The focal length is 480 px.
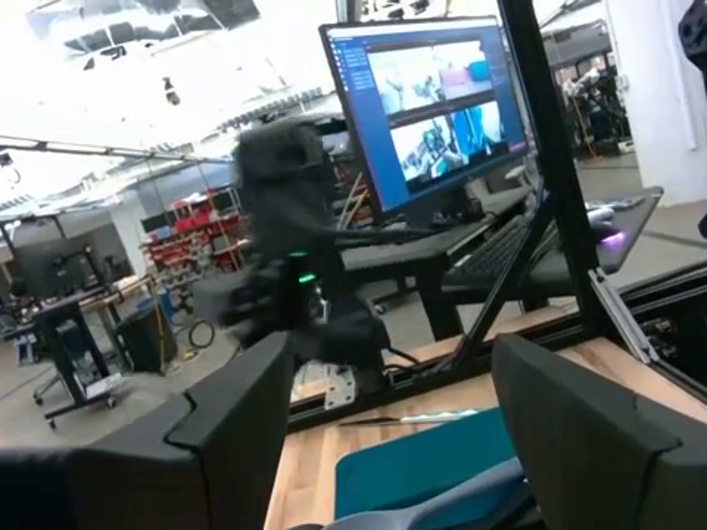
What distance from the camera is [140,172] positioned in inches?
207.99

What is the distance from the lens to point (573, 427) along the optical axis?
74mm

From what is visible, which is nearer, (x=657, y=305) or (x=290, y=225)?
(x=290, y=225)

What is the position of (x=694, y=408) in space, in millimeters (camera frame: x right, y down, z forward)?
(367, 155, 509)

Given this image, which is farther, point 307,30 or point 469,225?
point 307,30

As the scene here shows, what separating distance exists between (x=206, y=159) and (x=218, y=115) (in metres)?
0.504

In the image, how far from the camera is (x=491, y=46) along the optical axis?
134.4 centimetres

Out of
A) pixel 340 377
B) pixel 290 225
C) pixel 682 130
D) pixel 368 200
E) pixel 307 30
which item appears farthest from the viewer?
pixel 307 30

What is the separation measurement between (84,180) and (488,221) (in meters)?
5.224

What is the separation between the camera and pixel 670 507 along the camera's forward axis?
5.5cm

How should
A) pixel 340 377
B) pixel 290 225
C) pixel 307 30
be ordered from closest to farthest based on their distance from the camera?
pixel 290 225, pixel 340 377, pixel 307 30

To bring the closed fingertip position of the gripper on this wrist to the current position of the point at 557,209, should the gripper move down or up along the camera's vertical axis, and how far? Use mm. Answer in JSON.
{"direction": "up", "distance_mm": 100}

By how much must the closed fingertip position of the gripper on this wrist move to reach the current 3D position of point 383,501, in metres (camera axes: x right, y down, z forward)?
(0.024, 0.240, 0.410)

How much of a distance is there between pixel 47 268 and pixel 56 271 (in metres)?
0.073

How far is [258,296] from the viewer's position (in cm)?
39.3

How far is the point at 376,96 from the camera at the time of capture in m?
1.053

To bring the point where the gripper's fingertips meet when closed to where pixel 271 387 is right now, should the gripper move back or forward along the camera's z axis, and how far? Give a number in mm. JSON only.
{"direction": "back", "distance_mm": 23}

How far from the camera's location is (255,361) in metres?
0.090

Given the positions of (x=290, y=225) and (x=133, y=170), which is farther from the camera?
(x=133, y=170)

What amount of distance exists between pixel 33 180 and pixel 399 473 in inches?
229.60

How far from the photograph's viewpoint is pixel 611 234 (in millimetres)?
953

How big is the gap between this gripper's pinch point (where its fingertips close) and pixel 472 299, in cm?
90.3

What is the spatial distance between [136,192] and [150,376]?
2.164 metres

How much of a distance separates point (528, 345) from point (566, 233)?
66.4 centimetres

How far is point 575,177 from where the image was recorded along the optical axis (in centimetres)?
68.1

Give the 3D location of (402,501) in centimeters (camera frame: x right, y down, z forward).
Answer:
(5.4, 26.0, 51.9)

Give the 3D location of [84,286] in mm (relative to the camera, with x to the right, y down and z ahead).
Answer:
(-2305, 183, 4045)
